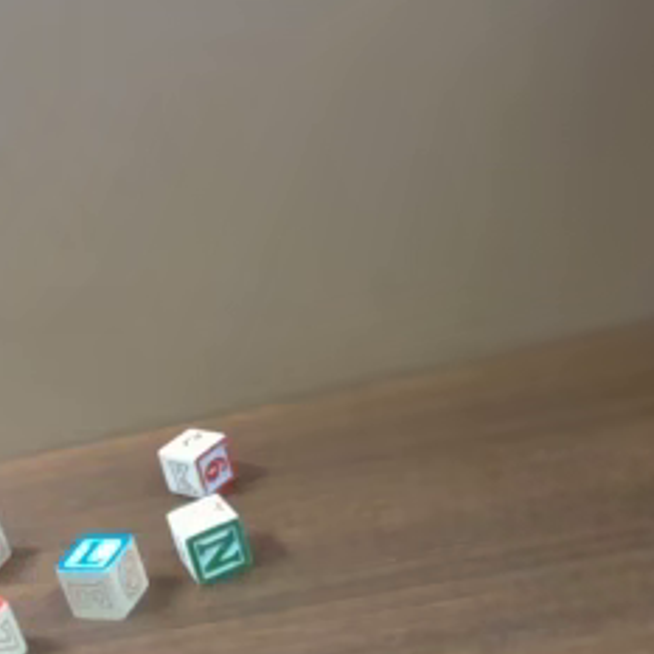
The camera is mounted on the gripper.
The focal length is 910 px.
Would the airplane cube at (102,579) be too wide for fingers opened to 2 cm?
yep
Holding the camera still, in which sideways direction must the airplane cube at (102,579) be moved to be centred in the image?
right
